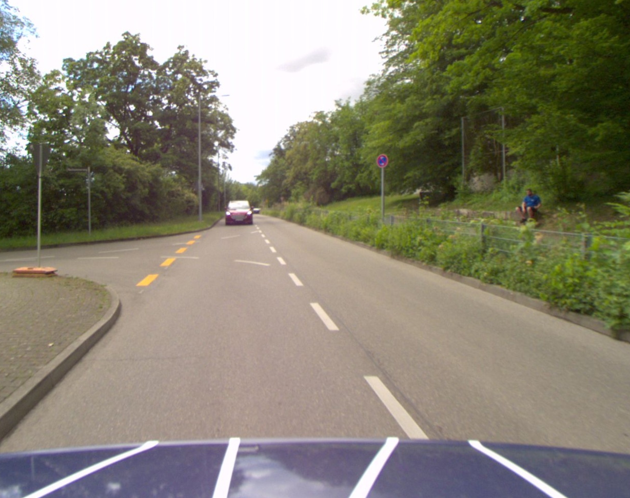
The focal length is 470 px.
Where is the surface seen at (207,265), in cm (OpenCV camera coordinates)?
(-304, 46, 1257)

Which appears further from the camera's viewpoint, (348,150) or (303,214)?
(348,150)

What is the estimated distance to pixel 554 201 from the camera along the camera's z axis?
63.2ft

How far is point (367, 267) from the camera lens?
458 inches

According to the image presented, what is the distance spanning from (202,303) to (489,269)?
4790 millimetres

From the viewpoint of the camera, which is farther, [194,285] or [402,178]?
[402,178]

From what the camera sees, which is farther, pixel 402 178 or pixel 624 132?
pixel 402 178

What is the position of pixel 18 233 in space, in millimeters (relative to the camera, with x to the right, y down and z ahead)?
(-13709, -629, 19537)

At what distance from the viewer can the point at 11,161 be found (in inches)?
860

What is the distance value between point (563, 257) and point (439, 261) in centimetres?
303

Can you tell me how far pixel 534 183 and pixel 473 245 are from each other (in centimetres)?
1074

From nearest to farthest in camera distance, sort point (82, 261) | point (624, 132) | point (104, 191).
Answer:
point (82, 261)
point (624, 132)
point (104, 191)

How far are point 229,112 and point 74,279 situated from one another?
42.9m

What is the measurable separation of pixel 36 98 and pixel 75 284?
2060 centimetres

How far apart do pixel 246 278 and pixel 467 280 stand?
4441 millimetres

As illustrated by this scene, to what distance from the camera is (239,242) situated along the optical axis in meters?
19.0

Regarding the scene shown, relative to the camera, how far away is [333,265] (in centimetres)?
1211

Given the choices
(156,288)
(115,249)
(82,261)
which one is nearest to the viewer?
(156,288)

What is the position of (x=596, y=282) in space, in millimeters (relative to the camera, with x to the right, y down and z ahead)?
(3084, 342, 5987)

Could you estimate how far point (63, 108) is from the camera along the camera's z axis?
2716 centimetres

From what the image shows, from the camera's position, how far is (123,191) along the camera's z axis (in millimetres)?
21806

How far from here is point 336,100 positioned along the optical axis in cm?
7011

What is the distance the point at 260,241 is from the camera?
62.2ft
